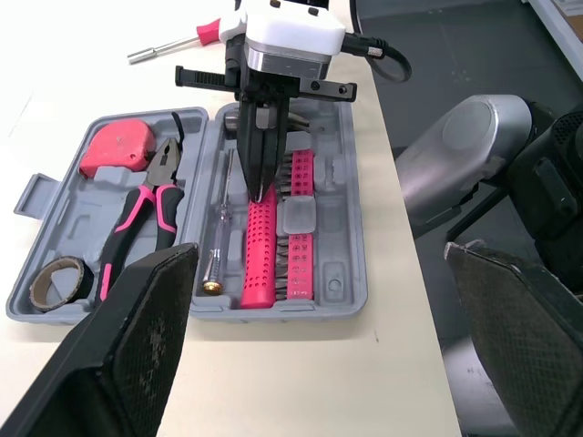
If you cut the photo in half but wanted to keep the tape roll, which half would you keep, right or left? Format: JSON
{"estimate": "left"}
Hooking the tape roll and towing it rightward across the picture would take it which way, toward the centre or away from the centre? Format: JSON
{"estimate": "toward the centre"}
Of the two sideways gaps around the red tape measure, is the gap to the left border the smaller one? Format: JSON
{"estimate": "yes"}
